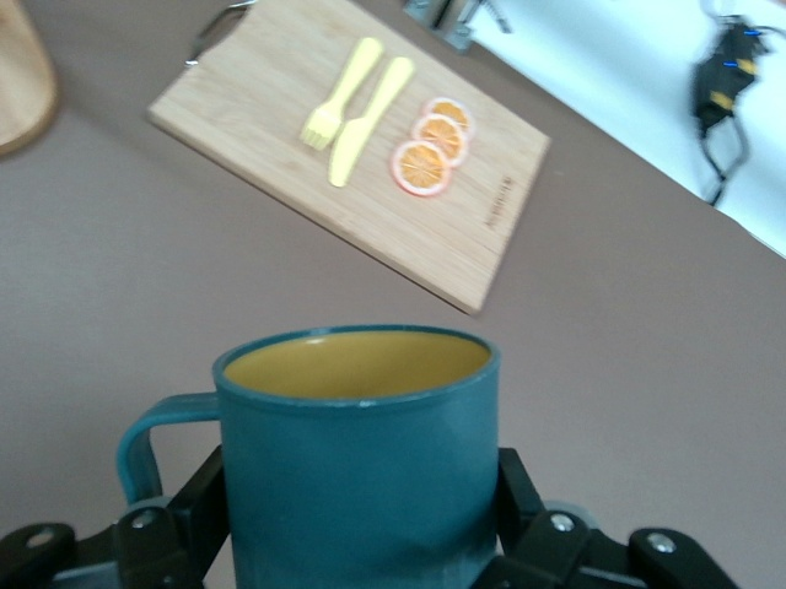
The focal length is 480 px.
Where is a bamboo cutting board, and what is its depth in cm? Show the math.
Position in the image: (238, 107)
Endpoints: (219, 44), (516, 222)
Size in the image = sqrt((516 - 219)**2 + (222 - 44)**2) = 346 px
Actual size ~ 32.4 cm
Distance from the camera = focal length * actual size / size in the image = 480 * 32.4 / 346 = 44.9 cm
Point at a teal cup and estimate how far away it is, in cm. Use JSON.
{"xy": [359, 428], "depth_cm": 9.6}
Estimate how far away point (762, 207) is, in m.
0.668
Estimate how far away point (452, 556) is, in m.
0.111
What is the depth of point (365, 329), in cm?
16.7
